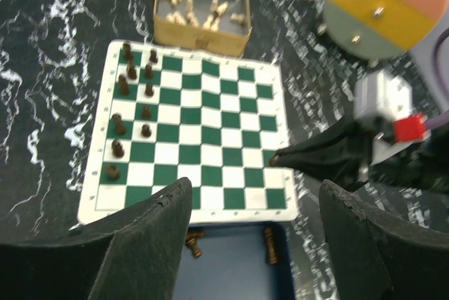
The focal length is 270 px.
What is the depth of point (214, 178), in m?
0.450
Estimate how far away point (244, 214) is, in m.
0.443
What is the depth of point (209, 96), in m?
0.509
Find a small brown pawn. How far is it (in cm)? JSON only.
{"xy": [112, 171], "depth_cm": 37.4}
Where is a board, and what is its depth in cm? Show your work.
Pixel: (218, 124)
Edge pixels: (93, 132), (287, 131)
Span in the image = √((287 − 93)² + (132 − 131)²) = 194 px
Real span ≈ 33.6 cm
Distance = focal length × real span / span in the image = 270 × 33.6 / 194 = 46.8 cm
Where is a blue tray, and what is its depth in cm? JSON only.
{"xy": [231, 274], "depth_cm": 40.0}
